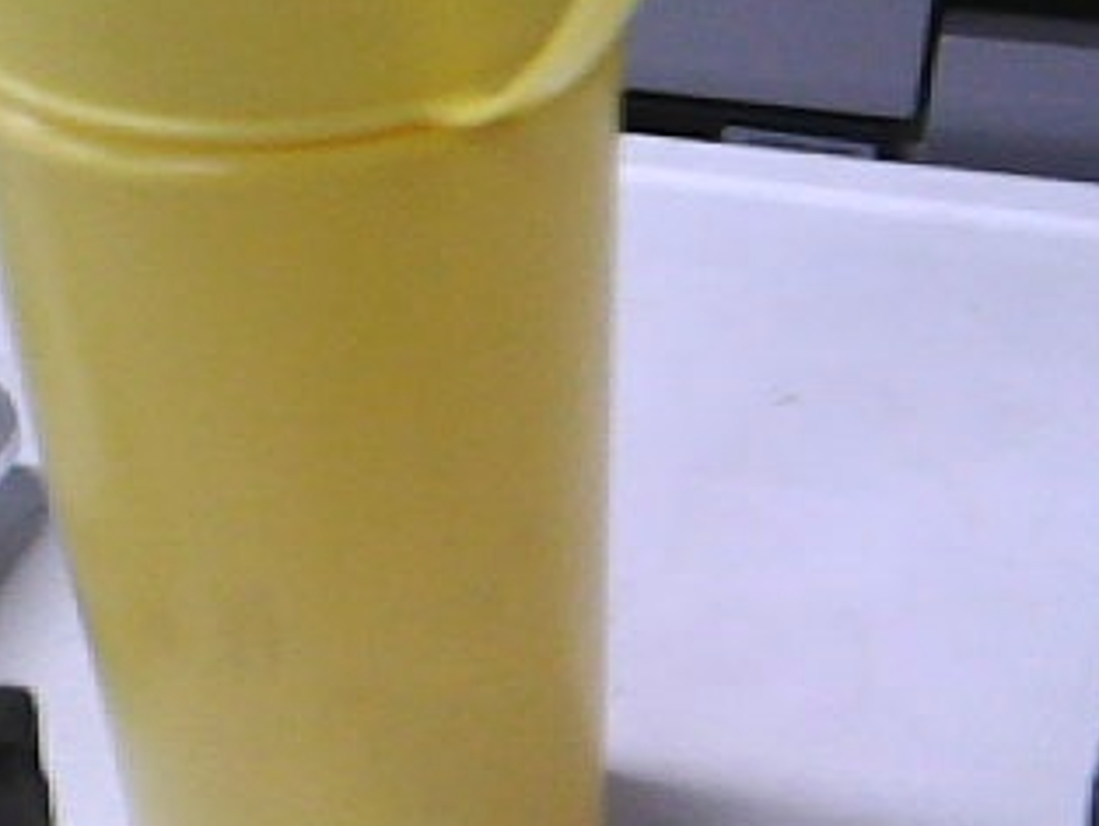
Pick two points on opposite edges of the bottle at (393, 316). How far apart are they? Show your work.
Physical size ≈ 5.7 cm
Opposite edges: (14, 327), (605, 311)
Apparent size = sqrt((605 - 14)^2 + (327 - 311)^2) = 591 px
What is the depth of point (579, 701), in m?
0.207
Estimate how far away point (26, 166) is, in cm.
15.1
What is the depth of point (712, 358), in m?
0.359
